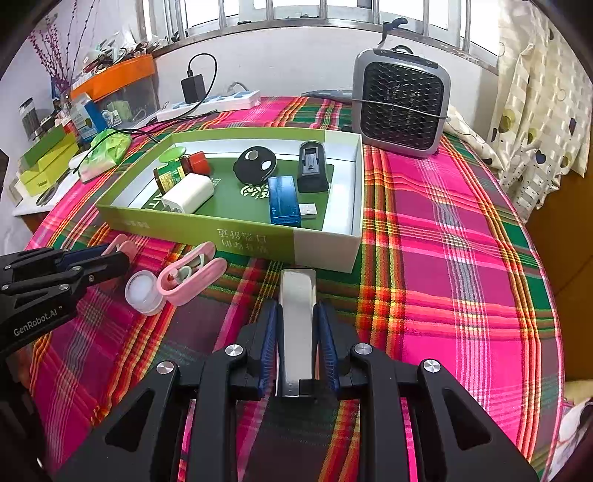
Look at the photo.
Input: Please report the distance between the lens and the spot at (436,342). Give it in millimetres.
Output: 110mm.
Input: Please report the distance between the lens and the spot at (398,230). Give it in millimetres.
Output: 167mm.
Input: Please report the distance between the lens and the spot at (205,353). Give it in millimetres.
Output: 114mm.
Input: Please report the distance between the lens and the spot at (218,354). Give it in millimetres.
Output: 75mm.
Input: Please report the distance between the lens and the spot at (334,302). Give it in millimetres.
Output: 133mm.
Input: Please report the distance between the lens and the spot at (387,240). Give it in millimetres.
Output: 161mm.
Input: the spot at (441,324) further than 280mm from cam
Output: No.
